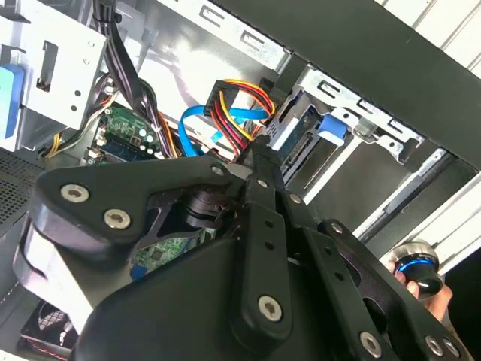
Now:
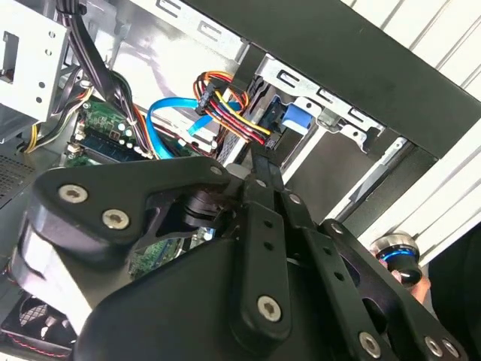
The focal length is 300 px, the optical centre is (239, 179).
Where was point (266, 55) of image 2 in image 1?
[308, 65]
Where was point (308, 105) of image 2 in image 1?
[345, 115]
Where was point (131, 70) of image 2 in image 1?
[154, 76]
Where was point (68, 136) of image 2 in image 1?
[88, 141]
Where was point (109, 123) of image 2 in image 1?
[130, 129]
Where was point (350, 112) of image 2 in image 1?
[390, 123]
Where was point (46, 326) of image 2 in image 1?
[64, 332]
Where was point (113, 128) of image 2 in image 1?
[134, 134]
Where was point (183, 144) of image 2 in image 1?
[205, 151]
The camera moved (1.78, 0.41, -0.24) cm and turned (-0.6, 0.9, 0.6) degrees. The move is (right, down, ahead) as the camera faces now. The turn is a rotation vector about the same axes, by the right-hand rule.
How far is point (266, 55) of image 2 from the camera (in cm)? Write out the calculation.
Same point in image 1: (308, 65)
Lens distortion: small
Corrected for the turn = (308, 65) rotated by (0.6, -0.9, -0.6) degrees = (302, 61)
Parallax in x = 302 − 266 = 36 px
Pixels from centre = 302 − 239 = 63 px
Depth = (focal length × move right − pixels from centre × move ahead) ÷ parallax = (300 × 1.78 − 63 × (-0.24)) ÷ 36 = (534 − (-15.12)) ÷ 36 = 549.12 ÷ 36 = 15.3 cm
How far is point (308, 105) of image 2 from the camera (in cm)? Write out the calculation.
Same point in image 1: (345, 115)
Lens distortion: small
Corrected for the turn = (345, 115) rotated by (0.6, -0.9, -0.6) degrees = (339, 111)
Parallax in x = 339 − 308 = 31 px
Pixels from centre = 339 − 239 = 100 px
Depth = (focal length × move right − pixels from centre × move ahead) ÷ parallax = (300 × 1.78 − 100 × (-0.24)) ÷ 31 = (534 − (-24)) ÷ 31 = 558 ÷ 31 = 18.0 cm
